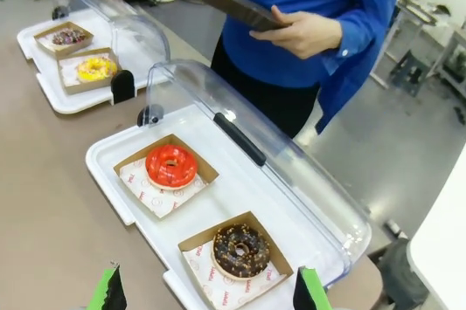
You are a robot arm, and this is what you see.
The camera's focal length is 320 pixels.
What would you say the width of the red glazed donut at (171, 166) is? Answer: 8.9 centimeters
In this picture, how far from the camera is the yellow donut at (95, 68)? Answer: 68.8 centimeters
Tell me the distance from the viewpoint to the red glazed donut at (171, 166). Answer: 55.2 centimeters
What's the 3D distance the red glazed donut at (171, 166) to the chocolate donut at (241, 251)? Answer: 19.1 centimeters
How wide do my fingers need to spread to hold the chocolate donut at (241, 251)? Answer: 9.2 centimeters
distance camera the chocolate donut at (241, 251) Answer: 48.8 centimeters
